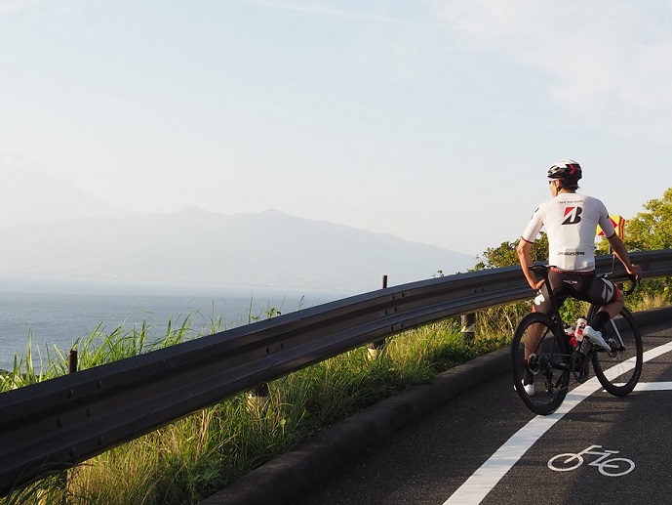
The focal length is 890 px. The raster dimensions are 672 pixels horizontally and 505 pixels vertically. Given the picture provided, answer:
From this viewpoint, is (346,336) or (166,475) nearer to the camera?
(166,475)

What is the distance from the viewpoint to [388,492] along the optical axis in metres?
5.03

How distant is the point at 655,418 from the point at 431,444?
188 cm

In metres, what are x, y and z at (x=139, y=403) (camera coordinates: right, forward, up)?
(-0.97, 4.43, -0.75)

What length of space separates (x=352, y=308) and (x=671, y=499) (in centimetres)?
300

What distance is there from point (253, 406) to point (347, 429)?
0.64m

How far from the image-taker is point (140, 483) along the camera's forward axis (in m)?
4.47

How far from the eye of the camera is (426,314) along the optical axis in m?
8.41

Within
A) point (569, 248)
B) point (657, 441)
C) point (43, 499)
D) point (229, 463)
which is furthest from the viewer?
point (569, 248)

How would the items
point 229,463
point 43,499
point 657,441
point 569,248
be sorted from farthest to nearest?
point 569,248
point 657,441
point 229,463
point 43,499

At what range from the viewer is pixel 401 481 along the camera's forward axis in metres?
5.24

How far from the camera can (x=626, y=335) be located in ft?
26.7

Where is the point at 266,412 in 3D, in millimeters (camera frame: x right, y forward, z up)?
(-452, 5821, -1044)

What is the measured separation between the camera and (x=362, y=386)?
695 centimetres

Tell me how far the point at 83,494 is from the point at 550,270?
454 centimetres

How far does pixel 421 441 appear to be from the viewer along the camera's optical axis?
6.12 m

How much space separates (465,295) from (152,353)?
5290 millimetres

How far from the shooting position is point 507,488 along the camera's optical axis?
16.5 ft

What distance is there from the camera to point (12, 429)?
12.2 feet

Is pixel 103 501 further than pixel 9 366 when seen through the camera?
No

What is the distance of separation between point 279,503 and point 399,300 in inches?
139

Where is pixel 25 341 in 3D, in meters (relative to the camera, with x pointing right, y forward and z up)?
(-2.21, 6.37, -0.63)
